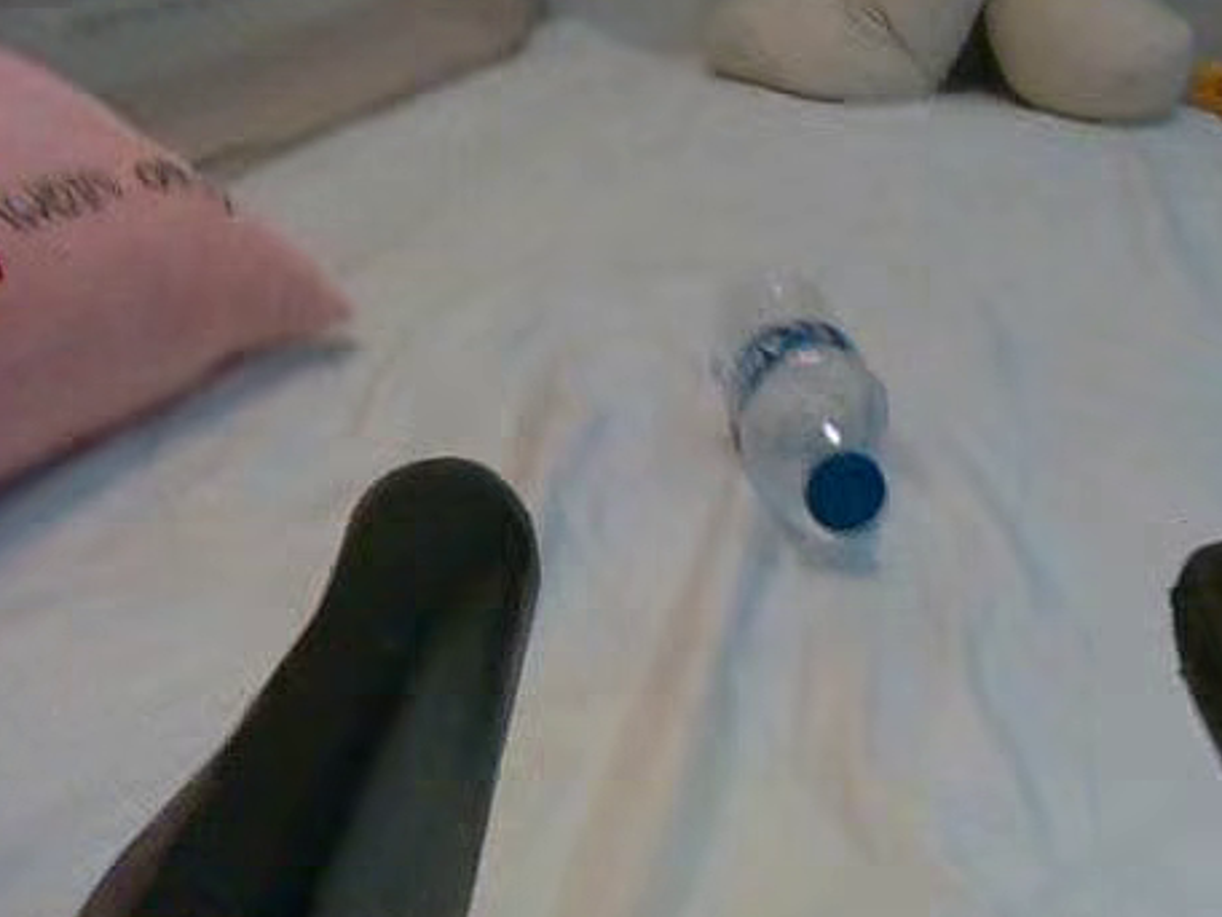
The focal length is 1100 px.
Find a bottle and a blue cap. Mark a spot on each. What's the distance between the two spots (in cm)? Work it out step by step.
Bottle: at (807, 411), depth ≈ 41.8 cm
Blue cap: at (845, 492), depth ≈ 39.1 cm
Offset in the image plane ≈ 3.3 cm
Depth offset = 41.8 − 39.1 = 2.7 cm
Distance = √(offset in the image plane² + depth offset²) = √(3.3² + 2.7²) = 4.3 cm
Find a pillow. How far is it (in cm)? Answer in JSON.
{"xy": [81, 277], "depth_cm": 38.3}
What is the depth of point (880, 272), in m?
0.670
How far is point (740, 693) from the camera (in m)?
0.352
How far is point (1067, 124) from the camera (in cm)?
101.9
